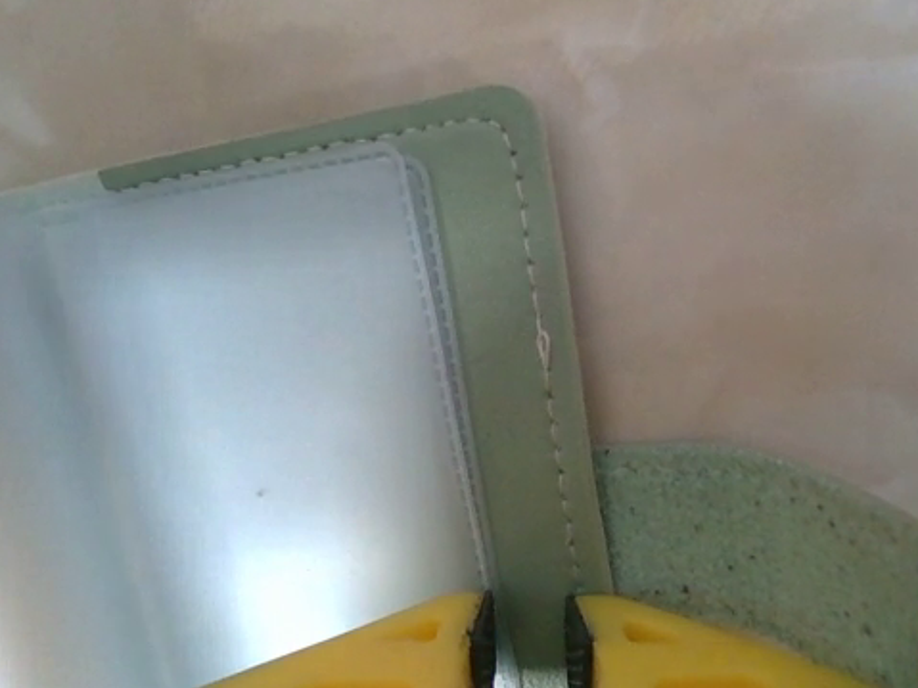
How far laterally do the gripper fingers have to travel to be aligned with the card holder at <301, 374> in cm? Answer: left: 2.9 cm
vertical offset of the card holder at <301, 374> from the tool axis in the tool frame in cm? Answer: up: 2.8 cm
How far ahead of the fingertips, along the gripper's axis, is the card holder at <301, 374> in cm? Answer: about 1.5 cm
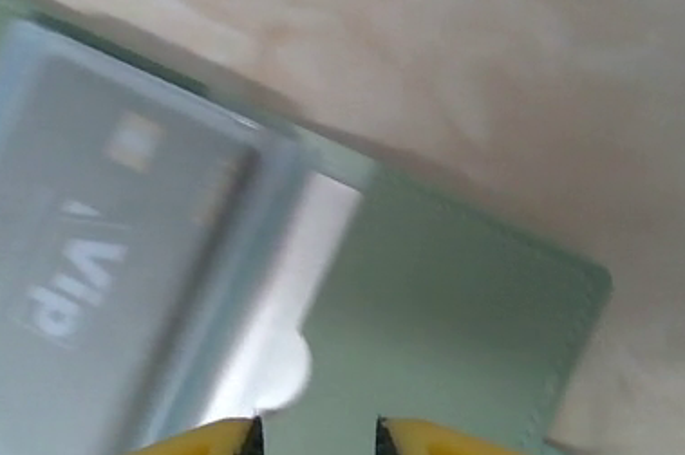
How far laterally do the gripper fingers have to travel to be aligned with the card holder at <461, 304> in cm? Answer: right: 3.2 cm
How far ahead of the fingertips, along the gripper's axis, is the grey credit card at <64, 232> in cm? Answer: about 6.9 cm
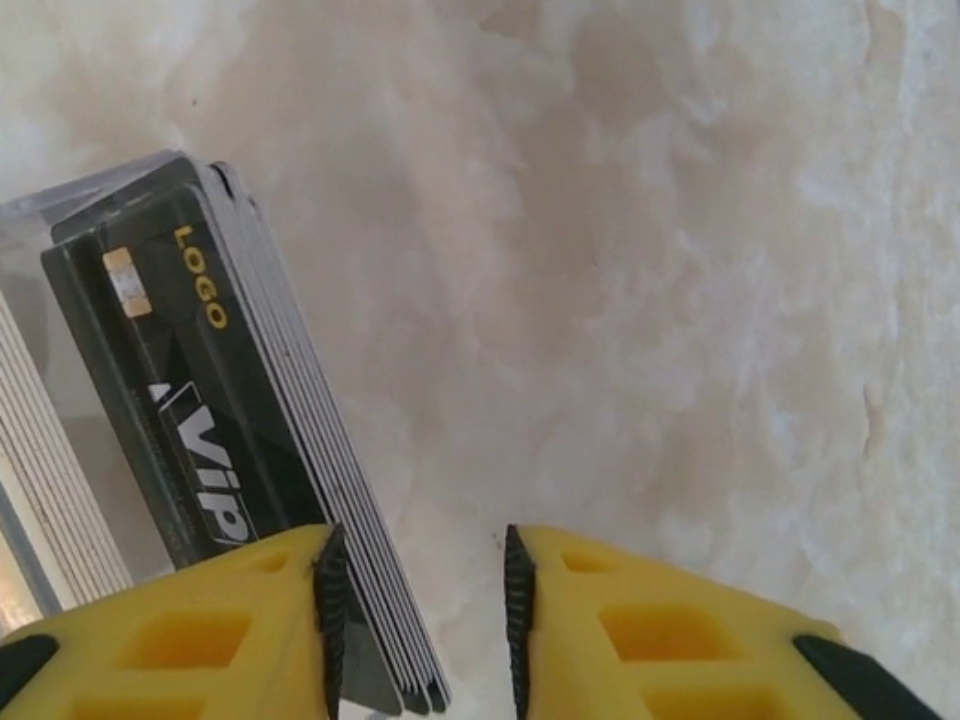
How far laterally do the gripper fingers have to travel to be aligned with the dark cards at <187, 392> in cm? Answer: left: 3.8 cm
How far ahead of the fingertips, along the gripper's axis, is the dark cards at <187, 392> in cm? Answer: about 2.6 cm
